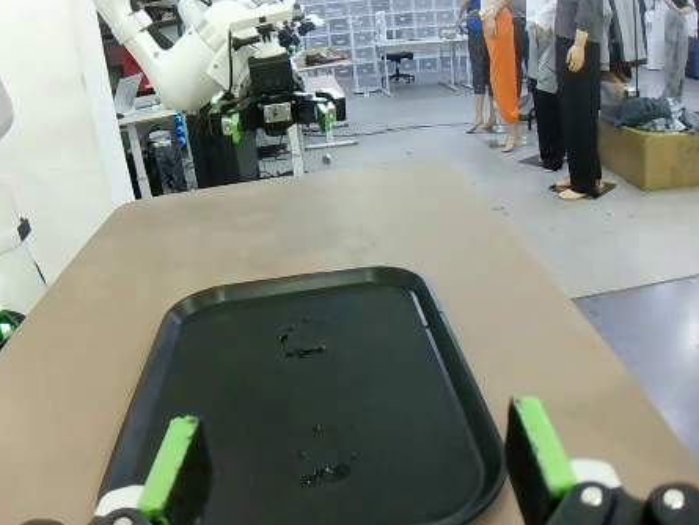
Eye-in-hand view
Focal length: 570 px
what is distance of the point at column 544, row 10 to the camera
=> The point at column 544, row 10 sits about 3.49 m away.
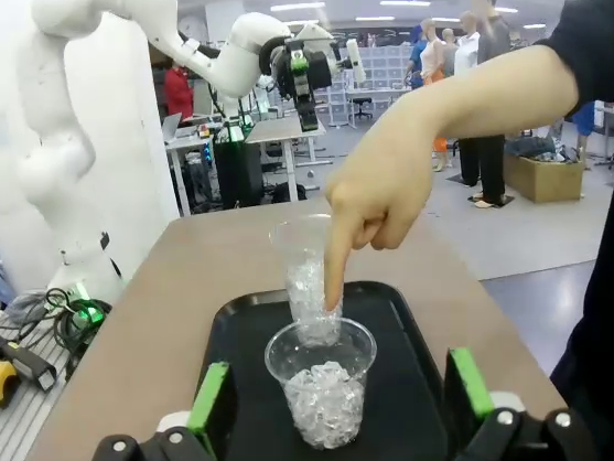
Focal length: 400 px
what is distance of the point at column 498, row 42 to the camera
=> The point at column 498, row 42 sits about 2.61 m away.
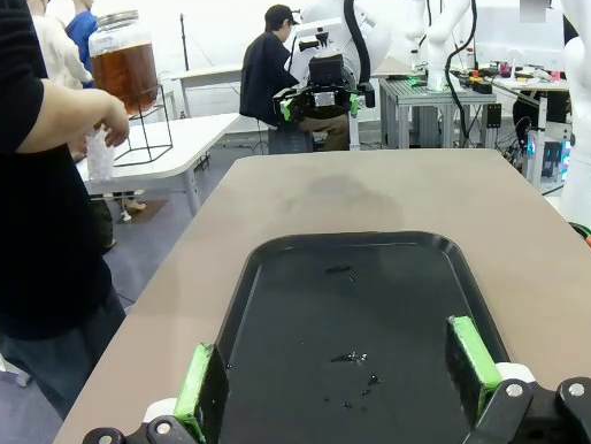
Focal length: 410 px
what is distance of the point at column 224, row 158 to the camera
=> The point at column 224, row 158 sits about 3.78 m away.
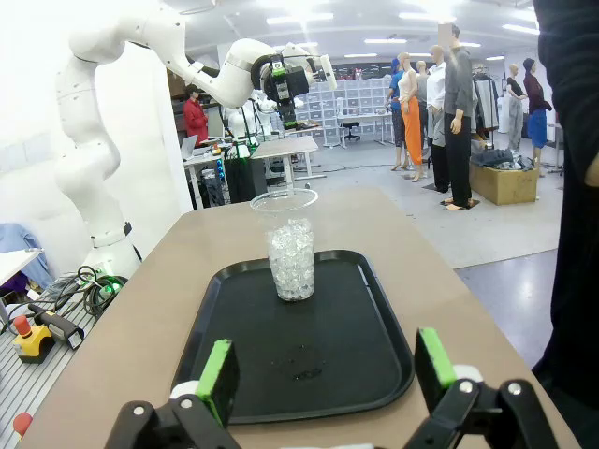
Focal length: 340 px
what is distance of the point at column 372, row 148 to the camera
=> The point at column 372, row 148 sits about 6.02 m away.
